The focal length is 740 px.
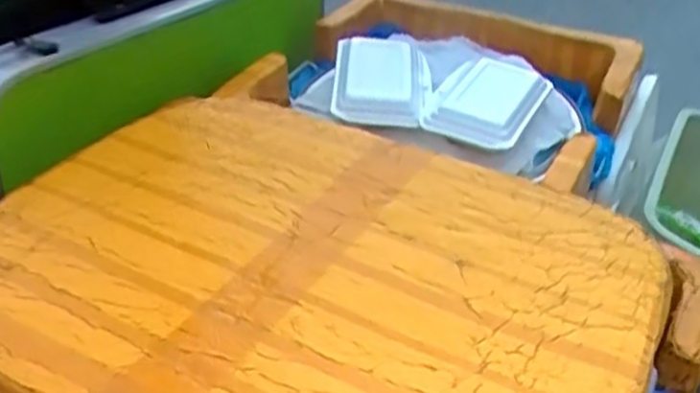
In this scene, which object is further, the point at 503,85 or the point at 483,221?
the point at 503,85

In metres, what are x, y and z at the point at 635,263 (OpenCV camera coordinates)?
(0.210, 0.049, 0.545)

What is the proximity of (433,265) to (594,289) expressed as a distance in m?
0.11

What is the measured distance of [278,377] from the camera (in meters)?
0.46

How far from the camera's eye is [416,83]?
0.83m

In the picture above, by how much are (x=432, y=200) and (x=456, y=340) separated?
144 millimetres

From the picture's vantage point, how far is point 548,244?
56.1 centimetres

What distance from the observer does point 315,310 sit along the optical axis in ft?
1.68

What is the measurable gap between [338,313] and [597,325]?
0.17 meters

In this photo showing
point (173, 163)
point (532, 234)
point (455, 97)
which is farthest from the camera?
point (455, 97)

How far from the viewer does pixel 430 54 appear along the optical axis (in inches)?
36.43

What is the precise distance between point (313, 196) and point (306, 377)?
0.646ft

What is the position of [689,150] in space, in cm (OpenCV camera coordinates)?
(47.4, -6.3, 102.9)

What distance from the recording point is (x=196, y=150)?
67.3cm

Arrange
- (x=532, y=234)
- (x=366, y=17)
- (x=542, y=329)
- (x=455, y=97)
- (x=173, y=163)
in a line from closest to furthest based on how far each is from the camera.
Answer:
1. (x=542, y=329)
2. (x=532, y=234)
3. (x=173, y=163)
4. (x=455, y=97)
5. (x=366, y=17)

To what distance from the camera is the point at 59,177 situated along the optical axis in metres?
0.63

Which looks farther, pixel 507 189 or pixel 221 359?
pixel 507 189

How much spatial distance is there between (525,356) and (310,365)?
0.14 metres

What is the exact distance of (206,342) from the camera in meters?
0.48

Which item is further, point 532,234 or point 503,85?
point 503,85

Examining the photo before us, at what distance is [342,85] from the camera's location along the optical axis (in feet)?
2.61

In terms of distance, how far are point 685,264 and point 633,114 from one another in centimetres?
35.2

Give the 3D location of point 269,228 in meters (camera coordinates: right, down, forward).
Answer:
(-0.063, 0.025, 0.585)
